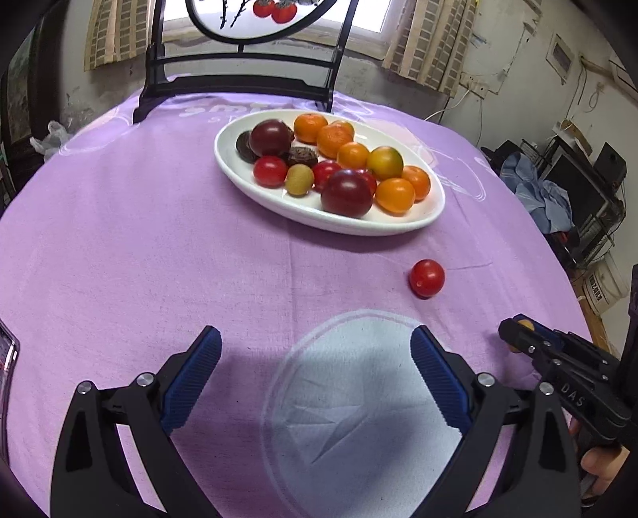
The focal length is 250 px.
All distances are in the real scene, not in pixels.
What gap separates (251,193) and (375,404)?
0.17 metres

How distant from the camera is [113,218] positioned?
16.2 cm

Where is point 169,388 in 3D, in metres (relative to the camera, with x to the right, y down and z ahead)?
(-0.050, 0.043, 0.065)

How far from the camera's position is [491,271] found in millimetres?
231

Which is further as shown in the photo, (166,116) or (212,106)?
(212,106)

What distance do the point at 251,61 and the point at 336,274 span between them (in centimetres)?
103.8

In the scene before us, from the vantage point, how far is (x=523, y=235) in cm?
30.4

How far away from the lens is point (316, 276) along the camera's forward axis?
0.18m

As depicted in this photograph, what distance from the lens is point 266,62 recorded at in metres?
0.74

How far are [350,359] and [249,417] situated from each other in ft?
0.23

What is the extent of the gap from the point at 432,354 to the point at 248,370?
0.10 metres

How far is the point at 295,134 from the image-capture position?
28.9 centimetres

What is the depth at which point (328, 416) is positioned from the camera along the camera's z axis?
119 millimetres

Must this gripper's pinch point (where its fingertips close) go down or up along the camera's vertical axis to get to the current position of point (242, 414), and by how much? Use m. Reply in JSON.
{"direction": "down", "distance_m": 0.048}

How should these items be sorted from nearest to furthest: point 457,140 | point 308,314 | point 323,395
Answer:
1. point 323,395
2. point 308,314
3. point 457,140

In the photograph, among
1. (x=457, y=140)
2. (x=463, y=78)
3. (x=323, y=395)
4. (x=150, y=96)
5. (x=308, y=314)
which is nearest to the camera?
(x=323, y=395)

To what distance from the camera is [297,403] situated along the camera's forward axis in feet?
0.40

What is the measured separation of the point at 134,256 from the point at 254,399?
0.13 m

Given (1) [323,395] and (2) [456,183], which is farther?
(2) [456,183]

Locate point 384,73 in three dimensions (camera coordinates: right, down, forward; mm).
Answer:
(298, -817, 797)

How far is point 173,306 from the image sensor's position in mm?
137

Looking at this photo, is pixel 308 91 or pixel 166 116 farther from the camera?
pixel 308 91

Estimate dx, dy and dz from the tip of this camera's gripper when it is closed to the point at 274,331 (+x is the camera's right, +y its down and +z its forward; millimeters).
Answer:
(-25, 8, 15)

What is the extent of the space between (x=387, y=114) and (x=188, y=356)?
550 mm

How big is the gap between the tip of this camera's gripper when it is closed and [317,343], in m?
0.02

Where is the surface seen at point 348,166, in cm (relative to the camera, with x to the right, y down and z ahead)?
(3.5, -10.2, 24.5)

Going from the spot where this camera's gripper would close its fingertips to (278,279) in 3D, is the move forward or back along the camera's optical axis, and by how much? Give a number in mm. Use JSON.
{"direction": "forward", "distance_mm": 38}
